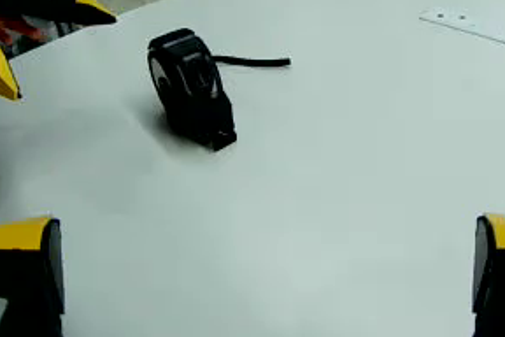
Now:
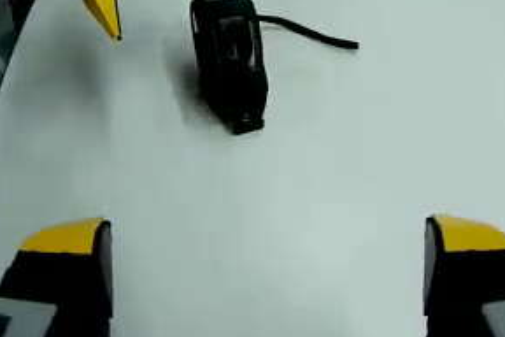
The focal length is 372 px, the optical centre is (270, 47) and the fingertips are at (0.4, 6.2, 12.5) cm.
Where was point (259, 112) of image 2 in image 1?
[230, 127]
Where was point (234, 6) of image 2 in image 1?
[189, 45]
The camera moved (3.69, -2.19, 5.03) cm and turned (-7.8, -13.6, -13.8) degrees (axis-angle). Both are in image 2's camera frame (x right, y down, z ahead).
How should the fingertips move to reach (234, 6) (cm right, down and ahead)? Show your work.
In image 1: (189, 45)
Lens distortion: small
Without the rotation = (189, 45) rotated by (7.8, 13.6, 13.8) degrees = (286, -14)
Shift in x = 286 - 234 = 52 px
Pixels from centre = 286 - 270 = 16 px
Depth = (focal length * move right - pixels from centre * move ahead) / shift = (372 * 3.69 - 16 * 5.03) / 52 = (1372.68 - 80.48) / 52 = 1292.2 / 52 = 24.9 cm
Right of the camera = (x - centre x) * depth / focal length = (234 - 270) * 24.9 / 372 = -2.4 cm
Down from the camera = (y - centre y) * depth / focal length = (6 - 47) * 24.9 / 372 = -2.7 cm
Offset = (right, down, depth) - fingertips = (-2.4, -2.7, 24.9) - (0.4, 6.2, 12.5) = (-2.8, -8.9, 12.4) cm
Would the fingertips close on that exact spot? no
